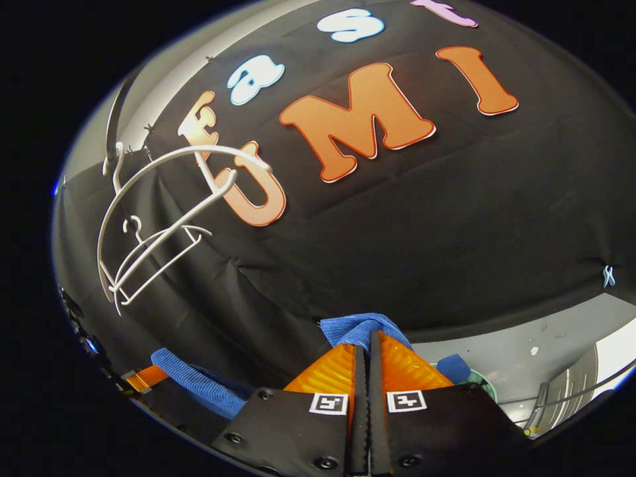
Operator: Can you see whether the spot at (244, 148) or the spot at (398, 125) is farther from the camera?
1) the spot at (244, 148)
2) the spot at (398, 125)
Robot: 1
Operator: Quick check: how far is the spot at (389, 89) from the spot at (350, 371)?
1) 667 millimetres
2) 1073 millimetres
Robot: 1
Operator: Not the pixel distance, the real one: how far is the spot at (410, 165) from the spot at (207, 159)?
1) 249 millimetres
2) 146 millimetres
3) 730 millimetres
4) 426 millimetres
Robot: 3
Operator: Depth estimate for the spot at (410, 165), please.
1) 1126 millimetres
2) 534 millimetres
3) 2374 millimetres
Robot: 2
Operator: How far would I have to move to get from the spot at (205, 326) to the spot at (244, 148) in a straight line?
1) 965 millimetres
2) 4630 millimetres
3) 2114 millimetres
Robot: 1
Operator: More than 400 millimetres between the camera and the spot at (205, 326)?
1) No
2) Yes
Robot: 2
